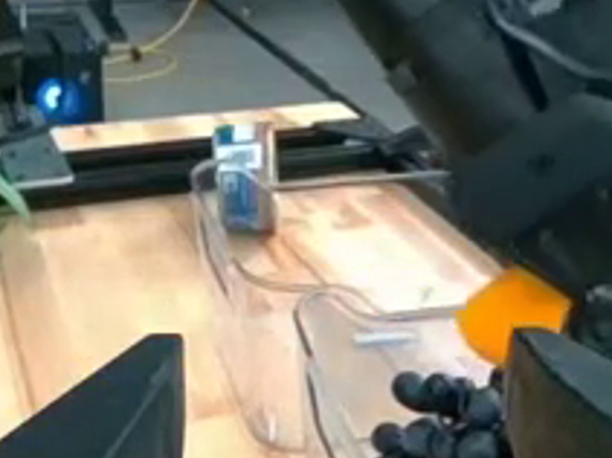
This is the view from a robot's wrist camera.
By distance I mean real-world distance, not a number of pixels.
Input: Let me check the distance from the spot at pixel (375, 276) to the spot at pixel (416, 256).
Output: about 0.049 m
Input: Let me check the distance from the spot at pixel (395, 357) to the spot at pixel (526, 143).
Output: about 0.168 m
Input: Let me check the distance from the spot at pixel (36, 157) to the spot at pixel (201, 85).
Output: about 2.710 m
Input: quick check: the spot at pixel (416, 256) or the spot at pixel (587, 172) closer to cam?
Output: the spot at pixel (587, 172)
